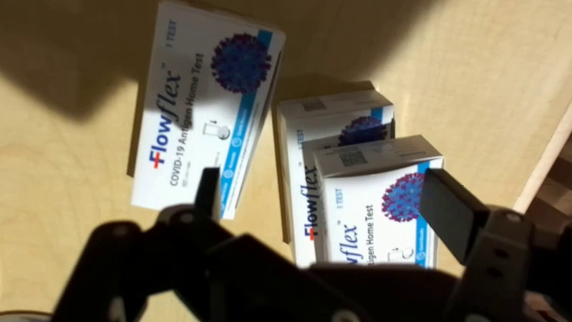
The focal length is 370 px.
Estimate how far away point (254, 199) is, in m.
0.271
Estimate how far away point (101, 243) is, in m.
0.102
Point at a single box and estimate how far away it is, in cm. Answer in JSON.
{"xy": [207, 105], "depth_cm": 20.3}
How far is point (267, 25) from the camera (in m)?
0.212
